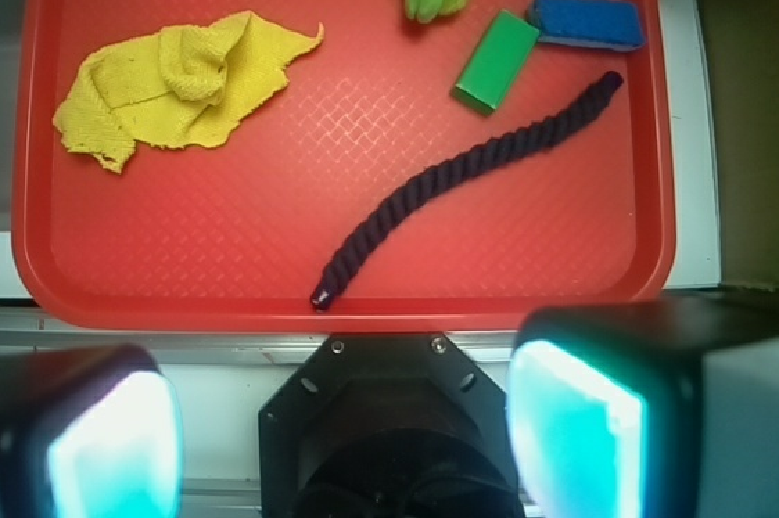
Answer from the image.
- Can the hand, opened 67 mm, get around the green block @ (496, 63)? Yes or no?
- Yes
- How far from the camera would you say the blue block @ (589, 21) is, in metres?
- 0.275 m
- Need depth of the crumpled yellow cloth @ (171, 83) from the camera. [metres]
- 0.255 m
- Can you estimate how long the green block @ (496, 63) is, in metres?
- 0.064 m
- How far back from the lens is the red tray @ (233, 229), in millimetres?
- 279 mm
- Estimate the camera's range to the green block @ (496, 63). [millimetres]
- 275 mm
